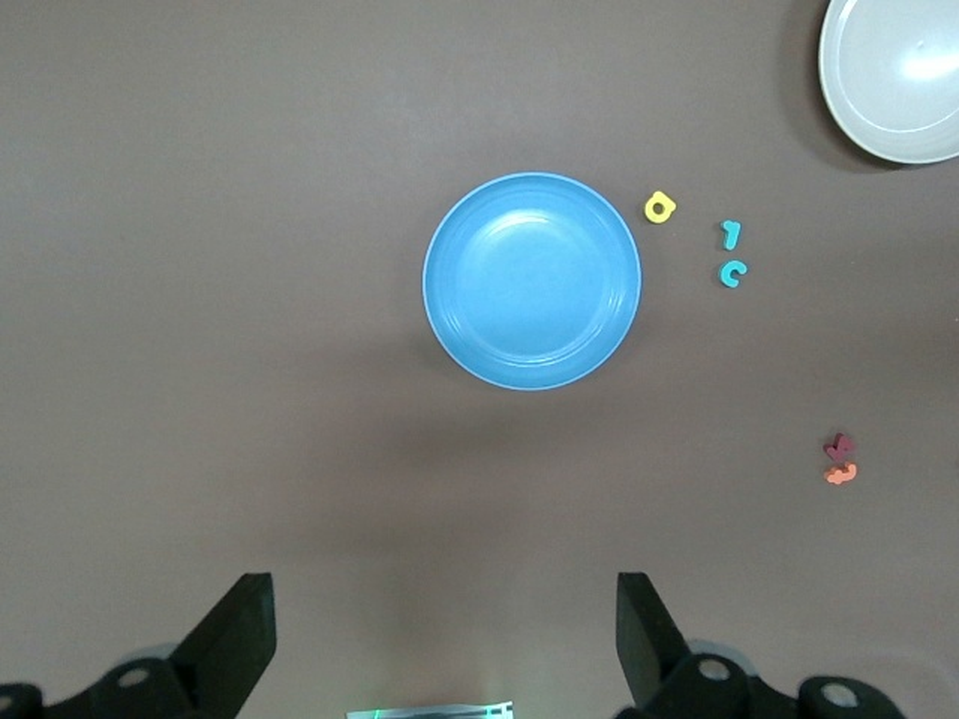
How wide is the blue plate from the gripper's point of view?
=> Around 19.8 centimeters across.
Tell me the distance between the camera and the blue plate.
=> Somewhere near 54.3 centimeters.
